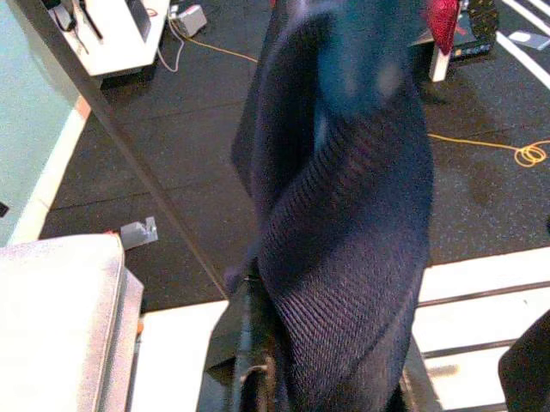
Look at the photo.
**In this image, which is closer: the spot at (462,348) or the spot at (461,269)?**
The spot at (462,348)

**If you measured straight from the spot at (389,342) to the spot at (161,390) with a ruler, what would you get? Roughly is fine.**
94 centimetres

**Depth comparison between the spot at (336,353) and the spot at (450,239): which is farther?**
The spot at (450,239)

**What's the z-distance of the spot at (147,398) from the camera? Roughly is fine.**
83 centimetres

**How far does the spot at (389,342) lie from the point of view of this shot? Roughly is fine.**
6 centimetres

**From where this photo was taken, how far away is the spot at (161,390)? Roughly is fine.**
84 centimetres

